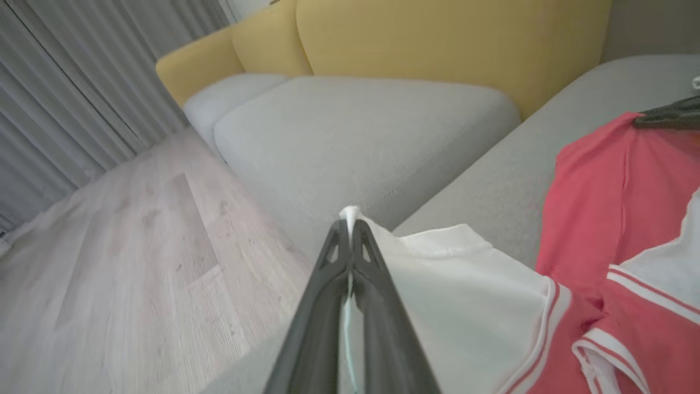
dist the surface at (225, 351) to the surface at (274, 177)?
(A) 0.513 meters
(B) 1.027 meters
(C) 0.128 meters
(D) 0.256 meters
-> A
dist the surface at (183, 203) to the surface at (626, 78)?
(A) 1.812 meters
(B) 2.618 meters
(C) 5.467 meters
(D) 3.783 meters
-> A
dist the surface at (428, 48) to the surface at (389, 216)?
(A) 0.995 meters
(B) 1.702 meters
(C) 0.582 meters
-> C
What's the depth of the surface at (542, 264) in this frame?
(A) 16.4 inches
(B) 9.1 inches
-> B
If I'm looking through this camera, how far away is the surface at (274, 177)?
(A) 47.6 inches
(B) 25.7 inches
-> B
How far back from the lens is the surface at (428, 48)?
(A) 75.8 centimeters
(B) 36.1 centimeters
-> A
